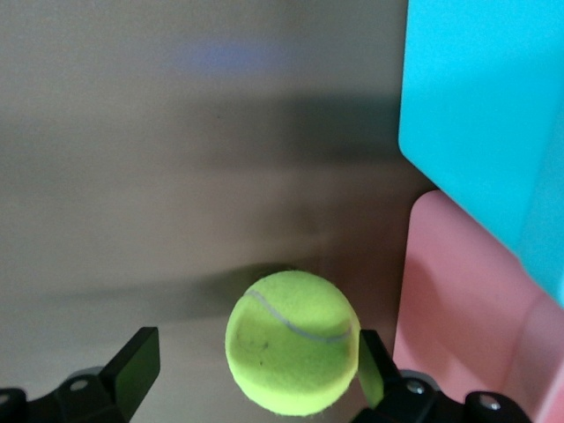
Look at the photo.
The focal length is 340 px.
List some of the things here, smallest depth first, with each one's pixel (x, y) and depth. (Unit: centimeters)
blue plastic bin: [482, 110], 9.9 cm
pink plastic bin: [471, 317], 13.5 cm
yellow tennis ball: [292, 341], 14.5 cm

